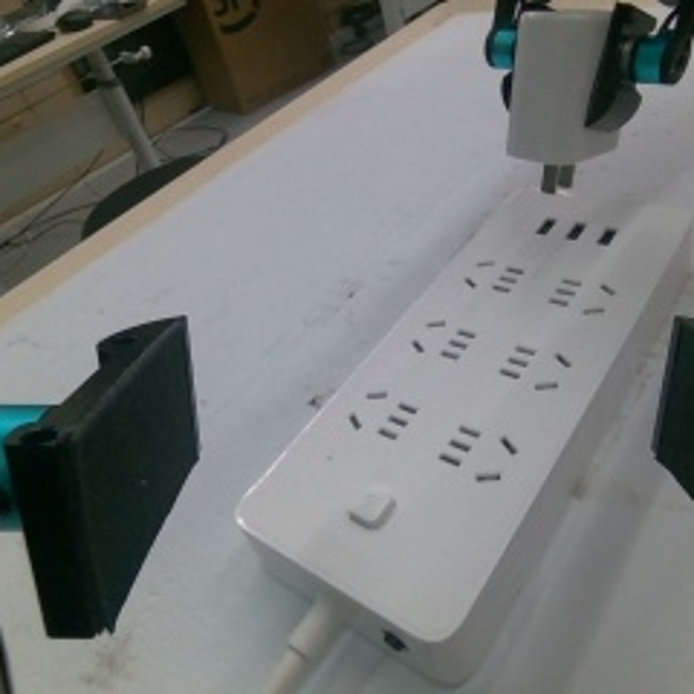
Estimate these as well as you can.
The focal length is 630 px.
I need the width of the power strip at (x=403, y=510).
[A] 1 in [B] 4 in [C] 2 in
B
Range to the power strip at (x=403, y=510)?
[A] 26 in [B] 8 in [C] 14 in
B
